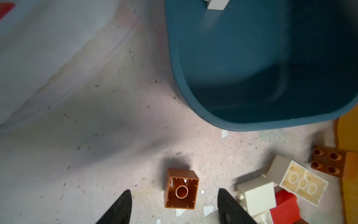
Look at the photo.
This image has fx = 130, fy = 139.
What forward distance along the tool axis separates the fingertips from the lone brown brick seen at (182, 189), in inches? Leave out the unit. 1
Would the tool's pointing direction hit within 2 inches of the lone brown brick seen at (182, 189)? Yes
